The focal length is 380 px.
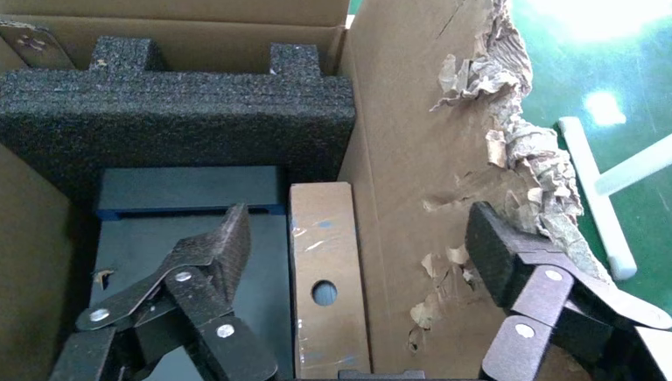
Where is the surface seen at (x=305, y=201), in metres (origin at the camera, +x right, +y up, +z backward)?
(-0.024, -0.008, -0.306)

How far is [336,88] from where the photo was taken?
31.7 centimetres

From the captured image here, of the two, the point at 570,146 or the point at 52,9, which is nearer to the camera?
the point at 52,9

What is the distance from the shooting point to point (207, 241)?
12.4cm

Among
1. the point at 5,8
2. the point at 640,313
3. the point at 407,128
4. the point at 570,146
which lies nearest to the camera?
the point at 640,313

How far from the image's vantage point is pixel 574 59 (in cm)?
179.2

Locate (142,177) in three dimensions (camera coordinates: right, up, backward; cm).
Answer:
(-17.0, 1.1, -33.4)

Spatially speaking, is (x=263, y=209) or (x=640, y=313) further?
(x=263, y=209)

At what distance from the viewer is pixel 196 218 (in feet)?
1.120

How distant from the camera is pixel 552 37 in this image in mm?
1822

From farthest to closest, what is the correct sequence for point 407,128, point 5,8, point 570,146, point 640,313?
point 570,146 > point 5,8 > point 407,128 > point 640,313

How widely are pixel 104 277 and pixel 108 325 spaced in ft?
0.864

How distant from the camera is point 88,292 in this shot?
36.9cm

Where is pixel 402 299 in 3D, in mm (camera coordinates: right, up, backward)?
(39, -64, -223)

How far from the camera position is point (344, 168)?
34.3cm

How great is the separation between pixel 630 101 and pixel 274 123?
205.5 centimetres

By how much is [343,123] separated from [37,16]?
0.814 ft

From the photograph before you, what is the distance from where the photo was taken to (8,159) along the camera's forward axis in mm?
291

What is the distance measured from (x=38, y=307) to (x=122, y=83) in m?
0.195

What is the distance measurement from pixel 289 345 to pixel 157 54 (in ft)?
0.883

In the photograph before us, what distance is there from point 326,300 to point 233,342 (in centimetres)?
20.5

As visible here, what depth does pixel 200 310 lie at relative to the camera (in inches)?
3.58
